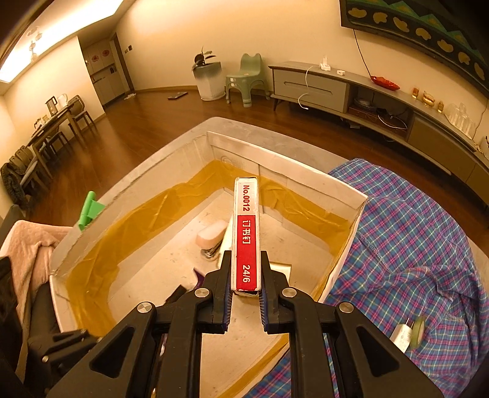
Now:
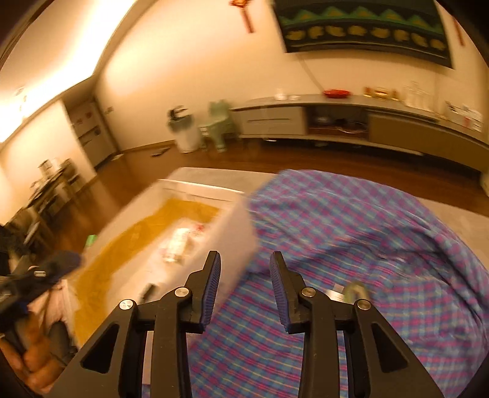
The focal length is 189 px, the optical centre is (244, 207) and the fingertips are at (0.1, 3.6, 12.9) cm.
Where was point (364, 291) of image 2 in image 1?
[424, 326]
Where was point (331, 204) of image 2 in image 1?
[409, 220]
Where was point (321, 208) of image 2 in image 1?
[399, 222]
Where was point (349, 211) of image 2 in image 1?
[424, 234]
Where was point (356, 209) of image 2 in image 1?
[430, 235]
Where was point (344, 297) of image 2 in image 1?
[411, 331]
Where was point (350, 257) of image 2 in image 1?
[418, 288]
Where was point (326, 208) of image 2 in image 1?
[404, 223]
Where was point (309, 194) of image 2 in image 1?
[389, 201]
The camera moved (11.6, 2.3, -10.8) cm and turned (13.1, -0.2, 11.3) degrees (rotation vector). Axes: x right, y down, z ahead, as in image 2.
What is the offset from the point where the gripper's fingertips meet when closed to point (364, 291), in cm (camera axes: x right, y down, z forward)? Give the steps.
Match in image 1: (424, 326)
Lens distortion: too large to triangulate
Depth by eye ≈ 19.6 cm
Right of the camera ≈ 16.1 cm
Down from the camera ≈ 11.1 cm
Offset = (right, down, depth) − fingertips = (16.1, 11.1, 19.6) − (0.1, 3.6, 12.9) = (16.0, 7.5, 6.7) cm
Between the fingers? no
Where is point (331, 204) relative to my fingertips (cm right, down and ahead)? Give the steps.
Match in image 1: (409, 220)
Lens distortion: too large to triangulate
Depth by eye ≈ 32.3 cm
Right of the camera ≈ 16.2 cm
Down from the camera ≈ -0.6 cm
Offset = (right, down, depth) − fingertips = (16.2, -0.6, 32.3) − (0.1, 3.6, 12.9) = (16.1, -4.2, 19.4) cm
Between the fingers? no
